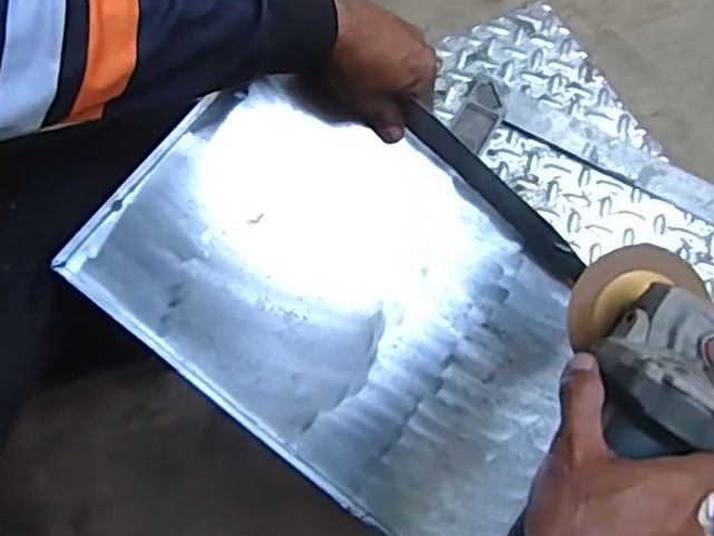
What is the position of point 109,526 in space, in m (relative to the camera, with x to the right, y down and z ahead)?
(-0.311, 0.317, 0.873)

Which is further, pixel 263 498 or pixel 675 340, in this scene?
pixel 263 498

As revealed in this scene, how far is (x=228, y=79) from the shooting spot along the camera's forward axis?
41.9 centimetres

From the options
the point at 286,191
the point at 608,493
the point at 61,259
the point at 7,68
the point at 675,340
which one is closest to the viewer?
the point at 7,68

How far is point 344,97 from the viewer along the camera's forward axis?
0.496 meters

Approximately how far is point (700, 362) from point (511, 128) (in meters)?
0.373

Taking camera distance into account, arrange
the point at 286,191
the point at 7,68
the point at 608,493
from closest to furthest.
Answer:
1. the point at 7,68
2. the point at 608,493
3. the point at 286,191

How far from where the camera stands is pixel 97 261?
49.5cm

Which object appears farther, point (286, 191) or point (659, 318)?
point (286, 191)

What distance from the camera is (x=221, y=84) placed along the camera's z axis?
0.421 m

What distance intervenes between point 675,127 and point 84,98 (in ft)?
3.232

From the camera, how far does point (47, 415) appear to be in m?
0.884

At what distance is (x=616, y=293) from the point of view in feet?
1.565

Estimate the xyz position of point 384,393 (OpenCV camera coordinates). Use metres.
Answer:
(0.019, 0.097, 0.557)

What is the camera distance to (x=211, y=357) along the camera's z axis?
0.519m

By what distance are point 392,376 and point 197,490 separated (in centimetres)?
45.2

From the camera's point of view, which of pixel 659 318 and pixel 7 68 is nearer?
pixel 7 68

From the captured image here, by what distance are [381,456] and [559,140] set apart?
0.383 metres

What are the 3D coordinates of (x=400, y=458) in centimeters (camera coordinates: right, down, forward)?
(3.2, 14.7, 56.4)

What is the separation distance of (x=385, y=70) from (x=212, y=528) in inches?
25.70

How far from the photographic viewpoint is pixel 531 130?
733 mm

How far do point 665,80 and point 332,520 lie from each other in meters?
0.855

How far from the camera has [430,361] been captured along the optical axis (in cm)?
56.7
